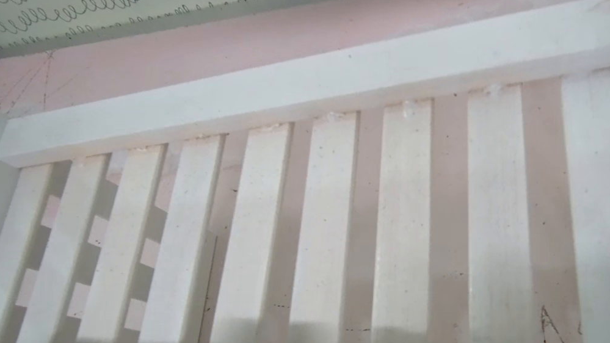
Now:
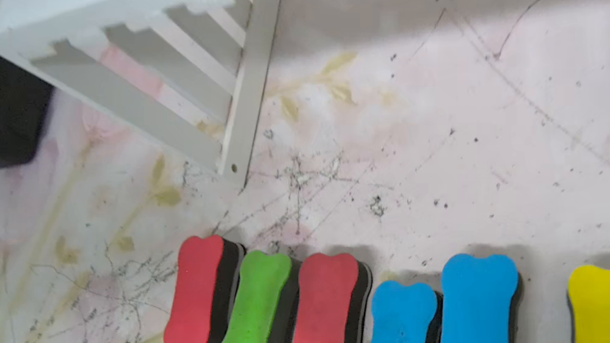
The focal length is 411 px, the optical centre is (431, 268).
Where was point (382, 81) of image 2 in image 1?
out of view
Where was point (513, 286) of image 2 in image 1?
out of view
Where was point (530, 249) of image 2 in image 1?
out of view
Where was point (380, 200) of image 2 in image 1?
out of view
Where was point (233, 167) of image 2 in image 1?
out of view
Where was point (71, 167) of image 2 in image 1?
out of view
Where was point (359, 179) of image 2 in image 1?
out of view
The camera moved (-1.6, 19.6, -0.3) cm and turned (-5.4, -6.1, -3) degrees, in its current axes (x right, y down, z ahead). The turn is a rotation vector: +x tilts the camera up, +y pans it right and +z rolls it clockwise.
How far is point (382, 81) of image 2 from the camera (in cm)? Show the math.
Match in image 1: out of view, so can't triangulate
Estimated depth ≈ 27.6 cm
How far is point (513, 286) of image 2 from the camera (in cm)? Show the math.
Match in image 1: out of view, so can't triangulate
Estimated depth ≈ 19.7 cm
